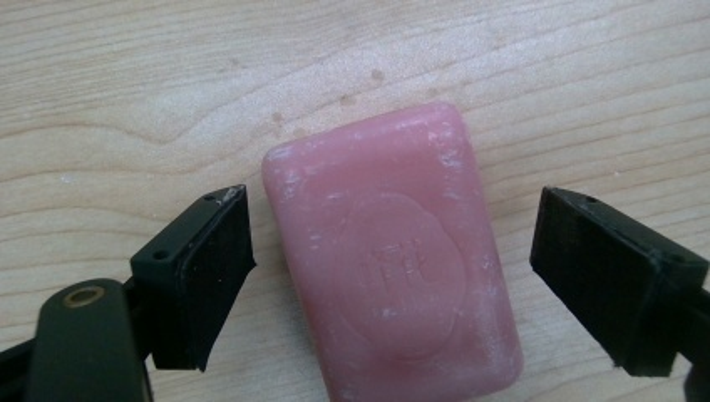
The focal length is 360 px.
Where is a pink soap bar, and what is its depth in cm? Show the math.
Location: (394, 258)
Edges: (296, 294), (493, 237)
Apparent size = sqrt((493 - 296)^2 + (294 - 237)^2) = 205 px
Physical size ≈ 5.0 cm
Distance from the camera = focal length * physical size / apparent size = 360 * 5.0 / 205 = 8.8 cm
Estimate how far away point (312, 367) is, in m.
0.122
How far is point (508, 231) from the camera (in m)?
0.117
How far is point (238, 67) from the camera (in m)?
0.113
